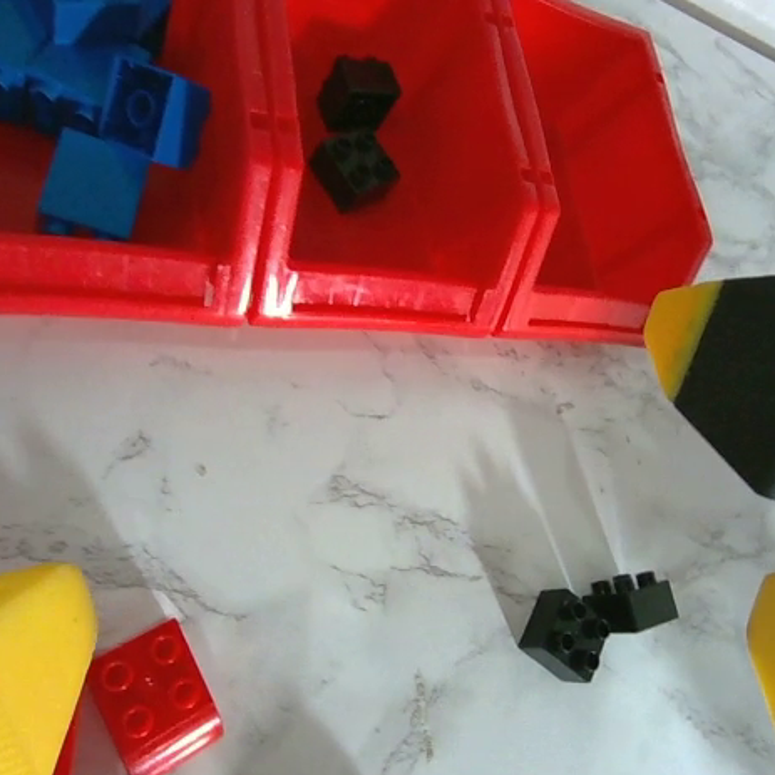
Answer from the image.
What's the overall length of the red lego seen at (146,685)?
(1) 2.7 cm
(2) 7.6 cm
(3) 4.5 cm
3
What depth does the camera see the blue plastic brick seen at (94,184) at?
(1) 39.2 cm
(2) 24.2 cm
2
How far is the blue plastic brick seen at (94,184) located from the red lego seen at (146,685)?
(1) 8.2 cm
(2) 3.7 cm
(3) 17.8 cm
3
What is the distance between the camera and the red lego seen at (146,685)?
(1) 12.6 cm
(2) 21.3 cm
2
